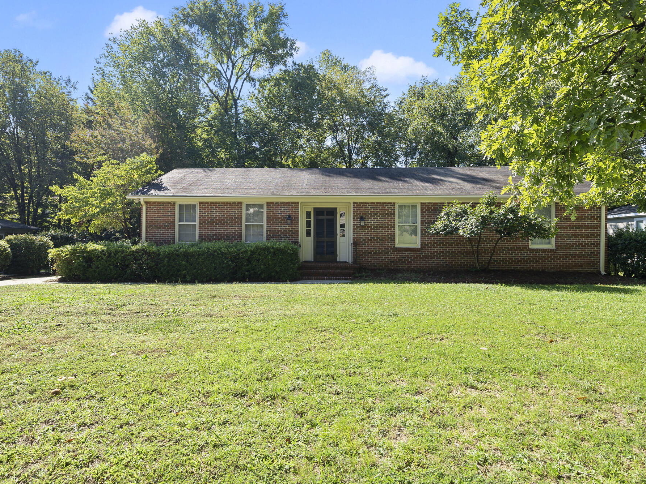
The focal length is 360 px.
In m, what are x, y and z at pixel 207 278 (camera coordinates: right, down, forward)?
(-3.47, 1.10, 10.55)

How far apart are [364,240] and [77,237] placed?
58.9ft

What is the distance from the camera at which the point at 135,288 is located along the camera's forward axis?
28.7ft

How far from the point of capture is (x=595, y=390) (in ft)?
10.9

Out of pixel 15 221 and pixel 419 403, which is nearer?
pixel 419 403

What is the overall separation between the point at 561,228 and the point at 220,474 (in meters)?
13.7

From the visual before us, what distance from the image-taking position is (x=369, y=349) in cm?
421

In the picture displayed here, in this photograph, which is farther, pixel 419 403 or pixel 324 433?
pixel 419 403

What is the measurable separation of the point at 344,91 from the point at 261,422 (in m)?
28.5

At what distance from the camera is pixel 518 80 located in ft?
15.2

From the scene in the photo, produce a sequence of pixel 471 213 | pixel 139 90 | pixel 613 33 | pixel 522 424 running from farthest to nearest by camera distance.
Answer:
pixel 139 90, pixel 471 213, pixel 613 33, pixel 522 424

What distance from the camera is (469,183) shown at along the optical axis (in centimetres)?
1374

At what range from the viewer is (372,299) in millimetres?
7414

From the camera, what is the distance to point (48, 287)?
868 cm

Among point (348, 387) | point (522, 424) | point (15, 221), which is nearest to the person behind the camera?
point (522, 424)

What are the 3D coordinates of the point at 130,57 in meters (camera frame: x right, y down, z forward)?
(-14.62, -14.00, 26.43)

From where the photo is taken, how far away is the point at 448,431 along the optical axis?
2623mm

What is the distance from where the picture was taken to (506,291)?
8.72 metres

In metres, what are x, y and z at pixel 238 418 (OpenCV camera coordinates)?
(-0.64, 1.34, 2.70)

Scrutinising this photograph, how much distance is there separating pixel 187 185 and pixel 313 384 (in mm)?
11847

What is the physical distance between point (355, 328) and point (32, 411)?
364 centimetres

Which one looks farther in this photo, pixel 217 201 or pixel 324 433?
pixel 217 201

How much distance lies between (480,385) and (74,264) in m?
11.3
